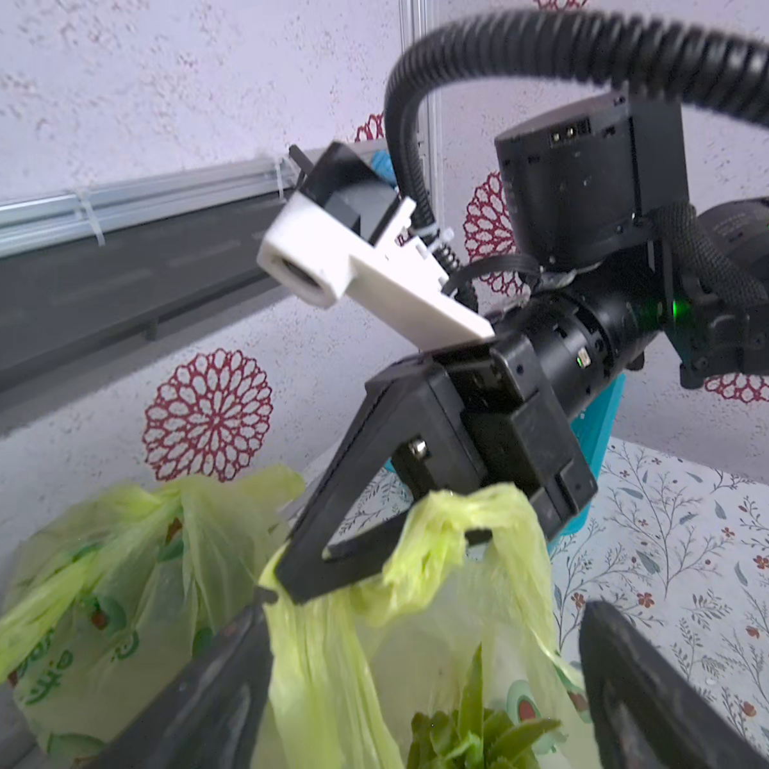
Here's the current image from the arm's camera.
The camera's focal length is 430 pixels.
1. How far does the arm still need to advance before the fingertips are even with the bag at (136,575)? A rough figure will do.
Estimated 0.13 meters.
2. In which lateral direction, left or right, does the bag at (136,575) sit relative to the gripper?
From what I can see, left.
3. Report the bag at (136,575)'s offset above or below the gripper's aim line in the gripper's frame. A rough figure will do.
Go 0.14 meters down.
